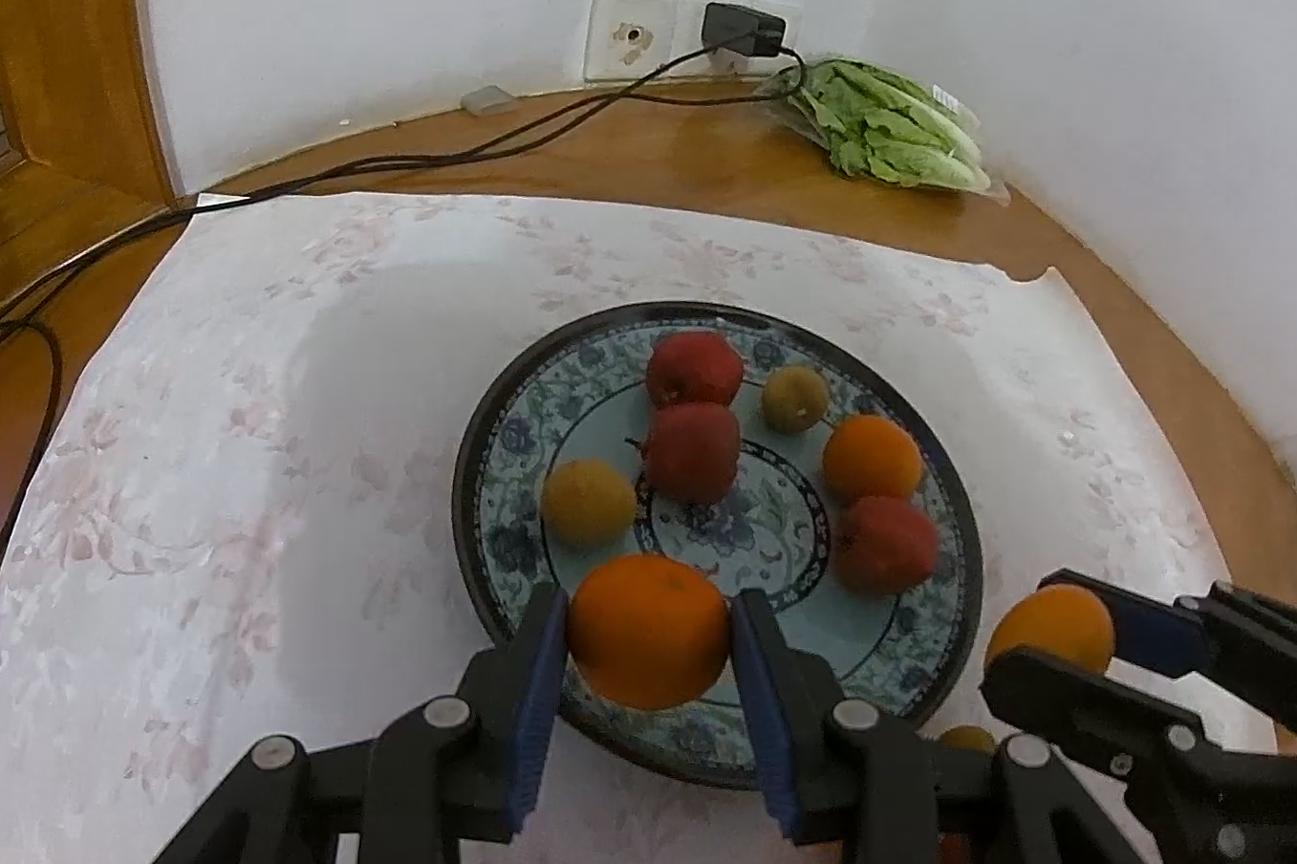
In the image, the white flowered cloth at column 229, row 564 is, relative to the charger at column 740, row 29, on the left.
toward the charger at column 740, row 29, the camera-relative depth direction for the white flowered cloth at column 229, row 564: farther
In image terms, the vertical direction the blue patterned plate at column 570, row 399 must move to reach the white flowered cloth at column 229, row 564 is down.
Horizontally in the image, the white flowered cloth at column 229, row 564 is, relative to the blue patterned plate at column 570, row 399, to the left.
